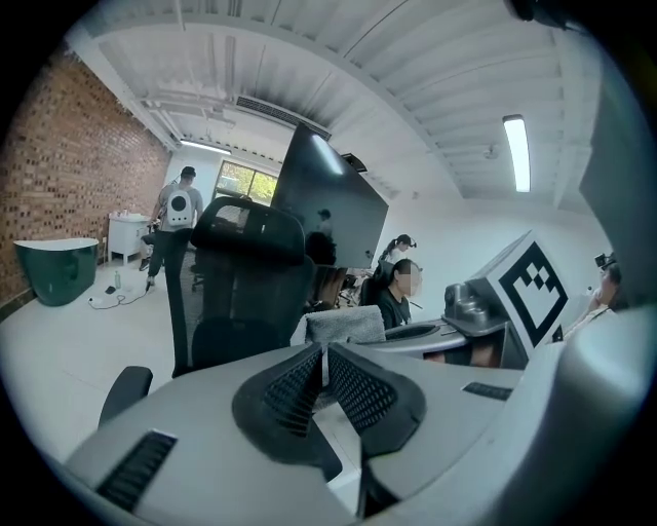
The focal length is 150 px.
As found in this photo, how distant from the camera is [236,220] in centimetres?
41.1

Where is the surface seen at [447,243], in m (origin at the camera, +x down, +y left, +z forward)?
(-0.322, -2.330, 2.612)

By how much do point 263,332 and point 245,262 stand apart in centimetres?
25.1

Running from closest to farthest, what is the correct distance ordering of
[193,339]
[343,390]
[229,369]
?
[229,369] < [343,390] < [193,339]

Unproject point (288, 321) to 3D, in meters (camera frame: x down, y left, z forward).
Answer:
(0.227, 0.148, 0.546)

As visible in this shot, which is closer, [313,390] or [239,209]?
[313,390]

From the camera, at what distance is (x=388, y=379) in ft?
0.178

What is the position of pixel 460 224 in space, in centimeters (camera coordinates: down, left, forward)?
(-70.1, -257.1, 245.1)

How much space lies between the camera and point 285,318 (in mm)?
540

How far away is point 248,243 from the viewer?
0.439m

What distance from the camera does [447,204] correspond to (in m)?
2.633

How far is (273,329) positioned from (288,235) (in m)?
0.336

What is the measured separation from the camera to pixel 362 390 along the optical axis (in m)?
0.064

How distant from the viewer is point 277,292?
521 mm

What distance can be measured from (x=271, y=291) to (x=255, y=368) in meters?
0.475

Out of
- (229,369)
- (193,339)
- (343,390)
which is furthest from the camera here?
(193,339)

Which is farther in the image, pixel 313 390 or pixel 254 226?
pixel 254 226

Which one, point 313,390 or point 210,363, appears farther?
point 210,363

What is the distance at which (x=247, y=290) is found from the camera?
1.524 ft

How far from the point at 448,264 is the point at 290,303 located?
318.3 centimetres

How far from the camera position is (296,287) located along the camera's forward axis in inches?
21.88

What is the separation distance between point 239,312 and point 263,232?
0.272 metres

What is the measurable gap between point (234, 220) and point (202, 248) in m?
0.124
